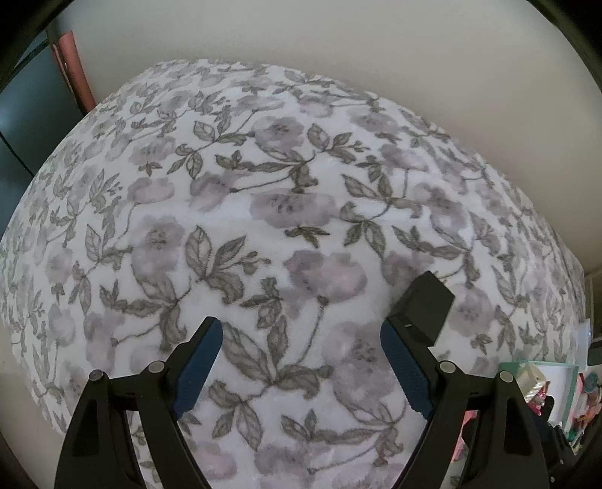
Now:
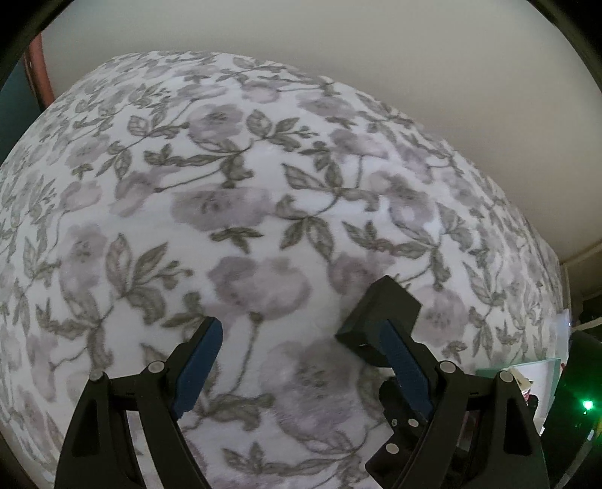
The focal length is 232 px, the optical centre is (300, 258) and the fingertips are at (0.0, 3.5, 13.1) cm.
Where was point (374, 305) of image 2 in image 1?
[414, 297]
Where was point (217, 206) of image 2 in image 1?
[291, 207]
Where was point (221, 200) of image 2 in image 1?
[294, 203]
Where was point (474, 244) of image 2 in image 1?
[501, 250]
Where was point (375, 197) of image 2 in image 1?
[418, 206]
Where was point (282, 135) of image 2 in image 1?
[339, 148]
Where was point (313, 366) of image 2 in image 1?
[366, 343]
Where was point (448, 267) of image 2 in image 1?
[478, 268]
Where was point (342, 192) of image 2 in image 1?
[392, 201]
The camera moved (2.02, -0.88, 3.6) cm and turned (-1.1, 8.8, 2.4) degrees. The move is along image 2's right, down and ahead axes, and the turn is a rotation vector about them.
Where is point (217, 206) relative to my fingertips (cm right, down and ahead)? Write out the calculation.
Same point in image 1: (291, 207)
Lens distortion: too large to triangulate
Depth by eye ≈ 15.8 cm
Right of the camera ≈ -6.0 cm
Down from the camera ≈ -3.8 cm
From the fingertips = (right, down, depth) - fingertips = (-6.0, -3.8, 15.8) - (0.0, 3.5, 13.1) = (-6.0, -7.3, 2.7) cm
Would closing now pinch that exact spot? no
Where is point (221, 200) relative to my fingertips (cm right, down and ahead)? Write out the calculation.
Same point in image 1: (294, 203)
Lens distortion: too large to triangulate
Depth by eye ≈ 15.7 cm
Right of the camera ≈ -5.7 cm
Down from the camera ≈ -4.2 cm
From the fingertips = (right, down, depth) - fingertips = (-5.7, -4.2, 15.7) - (0.0, 3.5, 13.1) = (-5.7, -7.7, 2.6) cm
Would closing now pinch that exact spot? no
